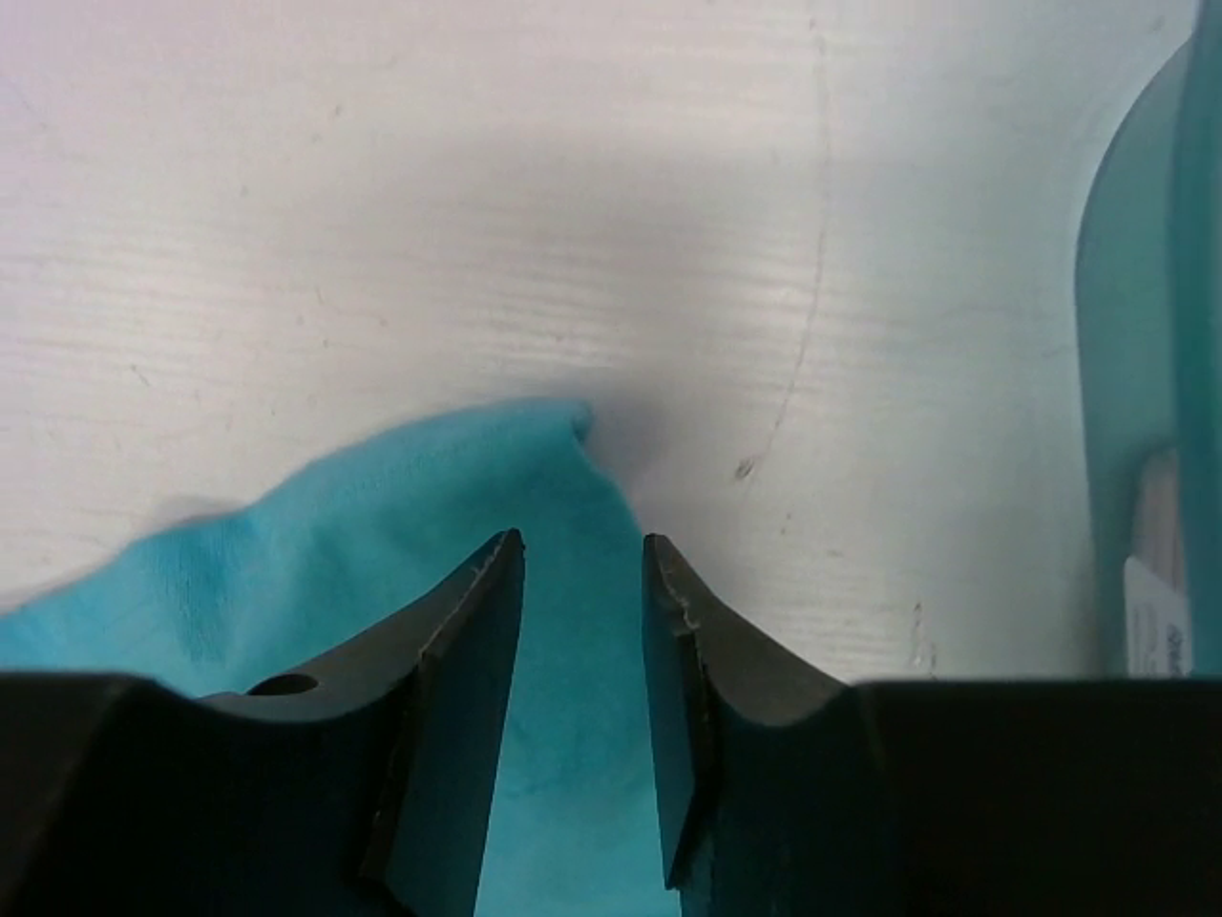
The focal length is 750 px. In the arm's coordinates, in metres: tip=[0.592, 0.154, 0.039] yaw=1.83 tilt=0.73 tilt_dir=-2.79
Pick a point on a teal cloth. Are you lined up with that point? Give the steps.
Teal cloth: at (218, 602)
Where the gripper would land if lowered vertically: (587, 536)
Error right in the image ≈ -0.087 m
Error up in the image ≈ -0.018 m
Image right, in the arm's axes = (cos(yaw), sin(yaw)) = (cos(1.83), sin(1.83)) = (-0.256, 0.967)
Image up, in the arm's axes = (-sin(yaw), cos(yaw)) = (-0.967, -0.256)
Move = error right · image right + error up · image up = -0.087 · (-0.256, 0.967) + (-0.018) · (-0.967, -0.256) = (0.040, -0.080) m
New position = tip + move = (0.592, 0.154) + (0.040, -0.080) = (0.632, 0.074) m
Length of the move = √(0.040² + (-0.080)²) = 0.089 m
Lined up (within 0.02 m)? 0.089 ≥ 0.02, so no
